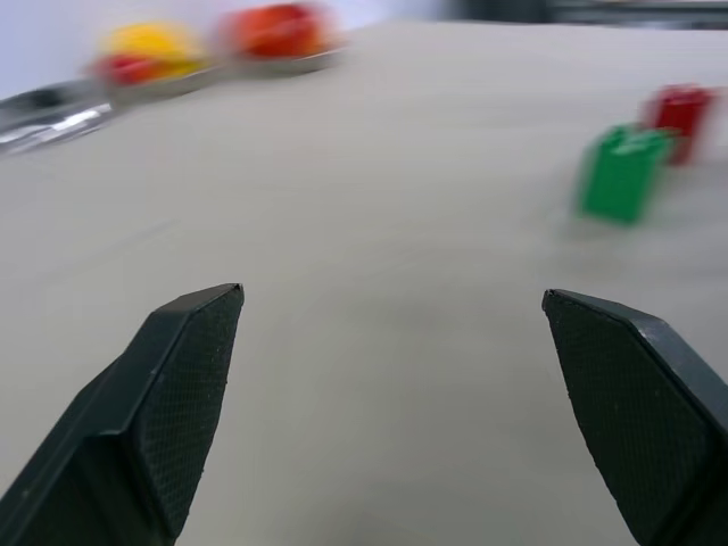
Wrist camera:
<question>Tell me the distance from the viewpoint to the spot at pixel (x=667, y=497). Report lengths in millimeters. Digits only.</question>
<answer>63</answer>
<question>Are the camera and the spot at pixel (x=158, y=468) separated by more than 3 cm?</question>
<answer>yes</answer>
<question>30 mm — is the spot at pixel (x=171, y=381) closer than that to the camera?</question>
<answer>no</answer>
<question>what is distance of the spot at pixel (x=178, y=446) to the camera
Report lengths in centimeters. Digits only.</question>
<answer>6.7</answer>
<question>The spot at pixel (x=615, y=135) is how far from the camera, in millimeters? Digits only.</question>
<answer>245</answer>
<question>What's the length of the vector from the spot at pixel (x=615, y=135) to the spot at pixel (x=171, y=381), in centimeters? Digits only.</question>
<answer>26.3</answer>
